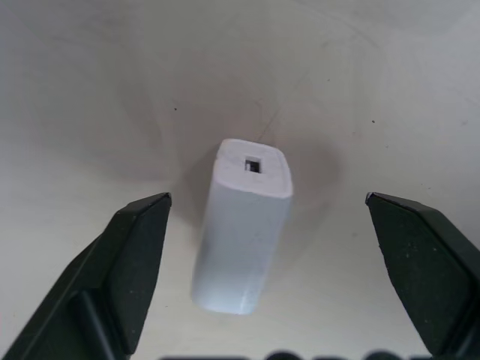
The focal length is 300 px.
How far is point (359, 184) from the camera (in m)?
0.11
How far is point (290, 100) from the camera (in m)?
0.10
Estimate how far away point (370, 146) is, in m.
0.11
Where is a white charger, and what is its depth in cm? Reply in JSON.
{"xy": [250, 194], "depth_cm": 8.0}
